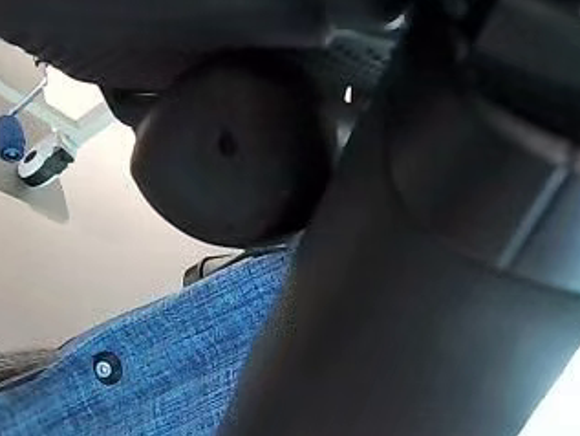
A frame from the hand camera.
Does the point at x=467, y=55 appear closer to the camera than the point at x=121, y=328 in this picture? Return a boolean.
true
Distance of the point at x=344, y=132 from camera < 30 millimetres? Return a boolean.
false
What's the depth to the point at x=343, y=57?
The depth is 66 millimetres.
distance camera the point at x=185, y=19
About 54 millimetres from the camera.
